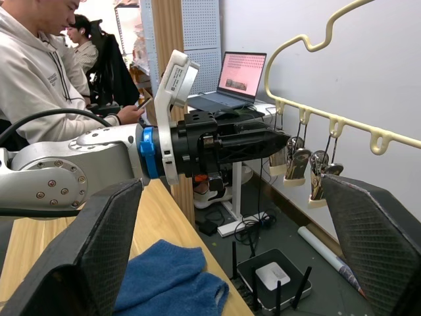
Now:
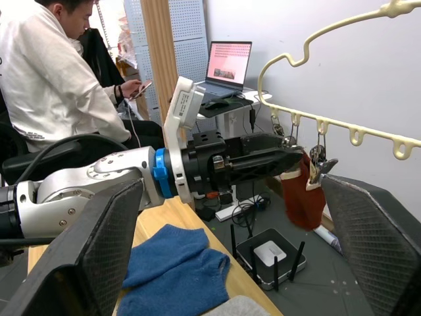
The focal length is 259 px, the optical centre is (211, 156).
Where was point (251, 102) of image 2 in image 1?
[262, 114]
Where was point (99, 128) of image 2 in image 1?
hidden
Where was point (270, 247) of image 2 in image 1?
[274, 270]
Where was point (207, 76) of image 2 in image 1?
[219, 86]
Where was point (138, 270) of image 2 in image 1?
[122, 292]
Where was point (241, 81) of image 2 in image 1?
[253, 93]
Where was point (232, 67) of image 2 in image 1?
[245, 78]
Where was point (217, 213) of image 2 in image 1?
[219, 228]
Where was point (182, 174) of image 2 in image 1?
moved
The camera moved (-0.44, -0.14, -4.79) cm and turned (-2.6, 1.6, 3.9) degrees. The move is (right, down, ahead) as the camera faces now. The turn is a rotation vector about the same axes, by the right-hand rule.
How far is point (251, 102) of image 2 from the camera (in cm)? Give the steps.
Match in image 1: (262, 114)
Lens distortion: small
Corrected for the turn = (262, 114) rotated by (2.6, -1.6, -3.9) degrees = (252, 99)
Parallax in y = 99 - 102 = -3 px, too small to triangulate
Depth: about 117.1 cm
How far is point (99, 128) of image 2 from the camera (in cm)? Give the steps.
Match in image 1: hidden, so can't triangulate
Depth: about 96.7 cm
